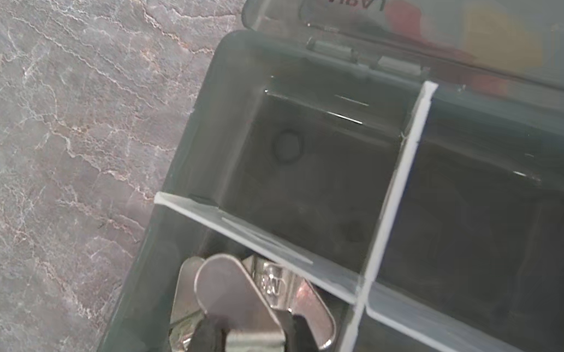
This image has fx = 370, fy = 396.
Q: Does the gap between the lens and the spot at (307, 135) exceed 9in? (yes/no)
A: No
Q: How far off is the spot at (105, 161) from whoever took this picture?
A: Close to 8in.
Q: How far back from the lens is the spot at (19, 290)?
A: Roughly 8in from the viewpoint.
Q: For my depth test, please say which of the spot at (463, 6) and the spot at (11, 66) is the farther object.
A: I think the spot at (11, 66).
Q: Say which is more distant from the camera: the spot at (276, 340) or the spot at (300, 5).
A: It's the spot at (300, 5).
